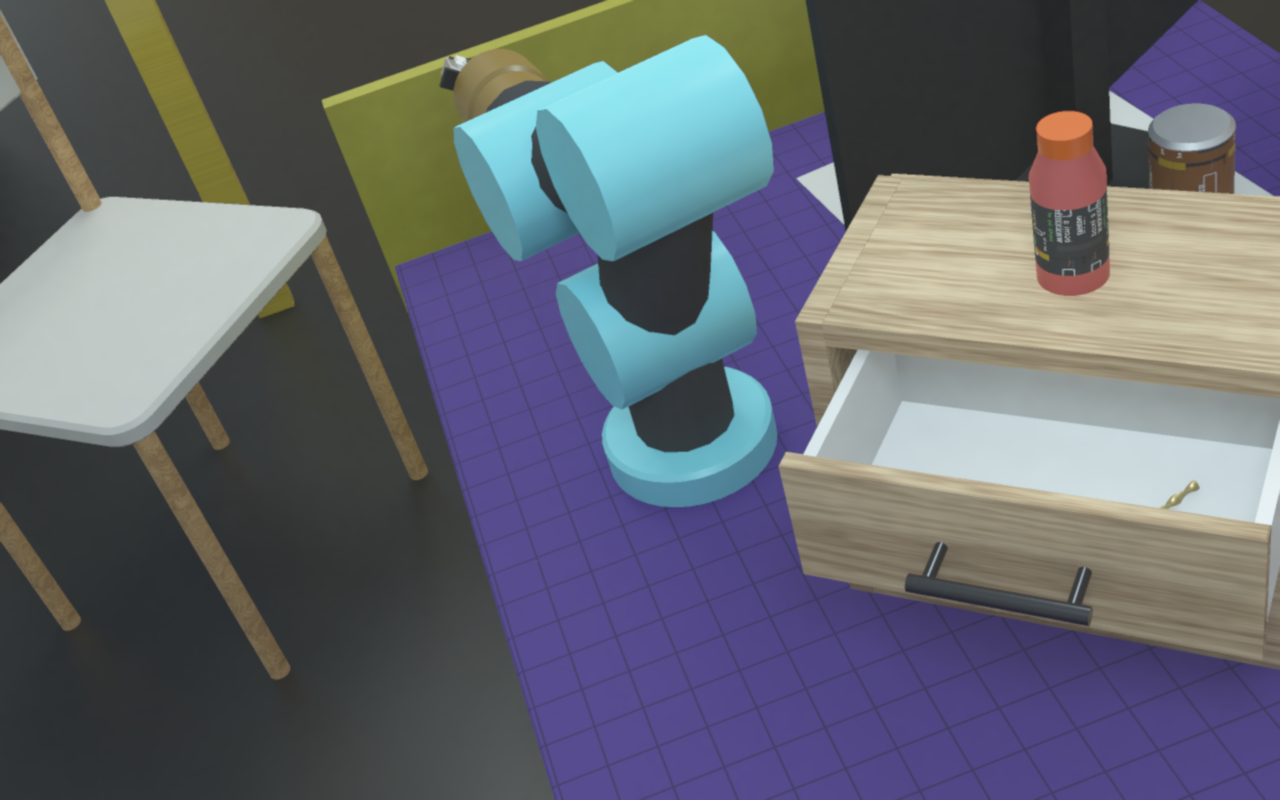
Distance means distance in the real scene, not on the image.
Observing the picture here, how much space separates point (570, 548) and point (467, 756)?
2.476 ft

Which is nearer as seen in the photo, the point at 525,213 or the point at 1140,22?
the point at 525,213

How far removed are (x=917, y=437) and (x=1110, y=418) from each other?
0.12 m

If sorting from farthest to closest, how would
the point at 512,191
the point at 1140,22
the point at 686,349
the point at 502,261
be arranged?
1. the point at 502,261
2. the point at 1140,22
3. the point at 686,349
4. the point at 512,191

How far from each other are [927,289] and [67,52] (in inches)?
133.41

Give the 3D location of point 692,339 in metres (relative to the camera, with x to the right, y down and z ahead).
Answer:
(0.038, -0.044, 1.131)

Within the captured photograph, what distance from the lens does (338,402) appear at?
97.55 inches

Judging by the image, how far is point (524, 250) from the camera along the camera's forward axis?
1.09 meters

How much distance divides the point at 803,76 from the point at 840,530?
892mm

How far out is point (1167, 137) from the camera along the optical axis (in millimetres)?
1226

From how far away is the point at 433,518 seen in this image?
7.268 feet

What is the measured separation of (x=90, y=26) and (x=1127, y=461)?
3.56 meters

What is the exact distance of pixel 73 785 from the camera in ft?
6.51

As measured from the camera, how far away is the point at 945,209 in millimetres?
1008

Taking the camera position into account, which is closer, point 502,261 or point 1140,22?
point 1140,22

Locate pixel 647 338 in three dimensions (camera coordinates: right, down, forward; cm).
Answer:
(0.5, -4.4, 111.7)

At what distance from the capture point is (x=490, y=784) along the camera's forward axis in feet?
6.02

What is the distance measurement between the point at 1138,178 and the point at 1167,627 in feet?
2.13

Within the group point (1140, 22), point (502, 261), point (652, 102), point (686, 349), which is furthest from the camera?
point (502, 261)

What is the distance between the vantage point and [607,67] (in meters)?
1.10

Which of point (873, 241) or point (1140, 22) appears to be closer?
point (873, 241)

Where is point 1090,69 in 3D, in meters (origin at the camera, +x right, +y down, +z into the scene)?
(0.377, -0.277, 1.296)

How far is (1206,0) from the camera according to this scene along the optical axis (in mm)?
2799
